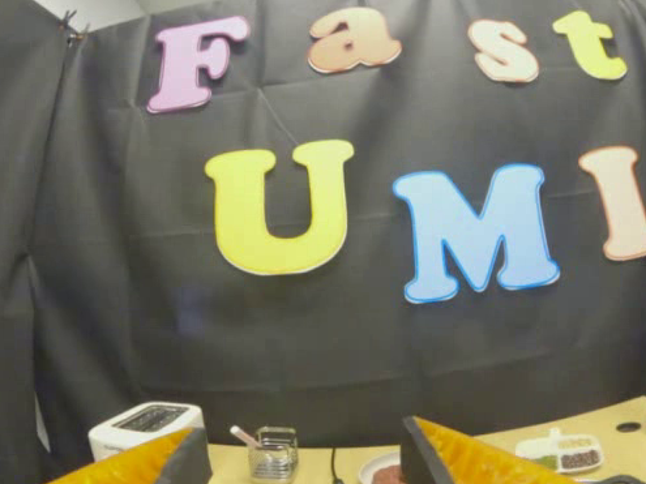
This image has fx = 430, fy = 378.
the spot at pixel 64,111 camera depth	102.5 cm
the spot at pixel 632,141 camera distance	90.2 cm
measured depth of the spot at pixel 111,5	191.8 cm
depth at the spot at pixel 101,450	49.2 cm
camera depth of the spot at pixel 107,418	86.9 cm
